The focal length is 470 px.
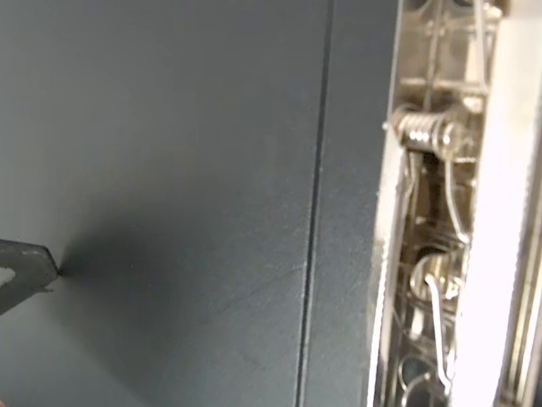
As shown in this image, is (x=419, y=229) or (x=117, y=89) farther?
(x=117, y=89)

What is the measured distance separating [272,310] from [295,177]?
1.37 inches

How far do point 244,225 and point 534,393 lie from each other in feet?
0.26

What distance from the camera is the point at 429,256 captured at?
9.2cm

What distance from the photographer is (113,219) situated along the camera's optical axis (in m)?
0.18

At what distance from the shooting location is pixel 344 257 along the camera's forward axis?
10.9 cm

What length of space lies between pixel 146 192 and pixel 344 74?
0.284ft

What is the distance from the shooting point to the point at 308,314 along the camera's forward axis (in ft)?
0.39

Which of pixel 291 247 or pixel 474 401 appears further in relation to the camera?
pixel 291 247

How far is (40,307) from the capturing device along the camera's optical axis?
0.25 meters

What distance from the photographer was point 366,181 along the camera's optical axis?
10.2 centimetres

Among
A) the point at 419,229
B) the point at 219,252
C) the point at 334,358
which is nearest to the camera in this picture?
the point at 419,229

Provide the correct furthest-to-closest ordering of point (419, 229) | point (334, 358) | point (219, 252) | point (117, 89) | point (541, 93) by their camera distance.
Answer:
point (117, 89), point (219, 252), point (334, 358), point (419, 229), point (541, 93)

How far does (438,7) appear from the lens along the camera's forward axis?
0.281 feet

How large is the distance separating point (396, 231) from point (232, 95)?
0.06 metres

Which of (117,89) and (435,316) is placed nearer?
(435,316)

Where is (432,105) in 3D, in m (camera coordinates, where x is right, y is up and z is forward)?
(0.032, 0.018, 0.089)

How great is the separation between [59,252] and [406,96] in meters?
0.18

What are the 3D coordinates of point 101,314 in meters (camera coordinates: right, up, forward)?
(-0.063, -0.041, 0.201)

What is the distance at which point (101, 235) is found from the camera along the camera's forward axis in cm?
19.3

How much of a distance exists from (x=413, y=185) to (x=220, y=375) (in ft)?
0.28

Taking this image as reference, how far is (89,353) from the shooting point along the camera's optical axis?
0.21 metres

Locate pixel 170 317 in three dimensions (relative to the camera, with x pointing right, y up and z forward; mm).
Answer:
(-31, -35, 164)
